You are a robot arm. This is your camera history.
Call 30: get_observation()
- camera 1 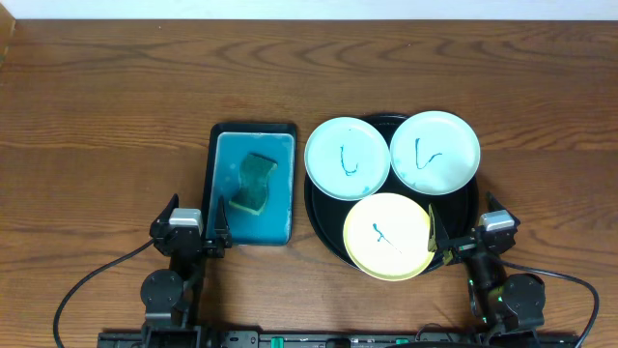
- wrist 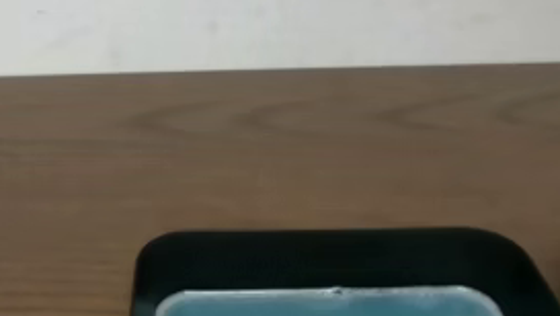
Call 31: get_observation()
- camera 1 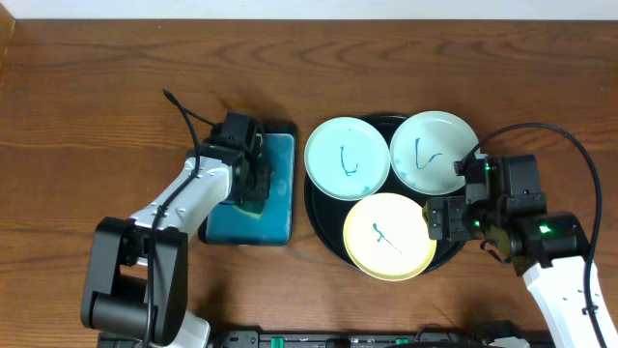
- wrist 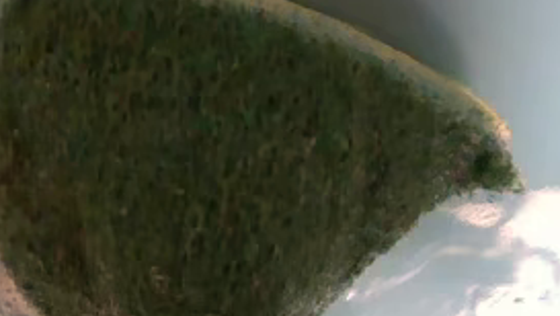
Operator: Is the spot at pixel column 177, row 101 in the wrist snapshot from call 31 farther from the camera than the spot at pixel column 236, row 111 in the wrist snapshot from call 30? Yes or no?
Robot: No
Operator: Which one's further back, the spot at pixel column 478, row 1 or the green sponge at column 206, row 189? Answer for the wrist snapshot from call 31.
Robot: The spot at pixel column 478, row 1
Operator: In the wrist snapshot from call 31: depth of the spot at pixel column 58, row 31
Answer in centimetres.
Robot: 7.6 centimeters
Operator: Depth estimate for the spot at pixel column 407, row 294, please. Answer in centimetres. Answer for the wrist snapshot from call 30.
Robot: 35.4 centimeters
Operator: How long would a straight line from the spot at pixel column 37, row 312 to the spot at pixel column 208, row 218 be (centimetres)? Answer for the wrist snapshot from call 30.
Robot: 12.2 centimeters
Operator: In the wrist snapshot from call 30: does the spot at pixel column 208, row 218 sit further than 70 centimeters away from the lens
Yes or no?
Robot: No
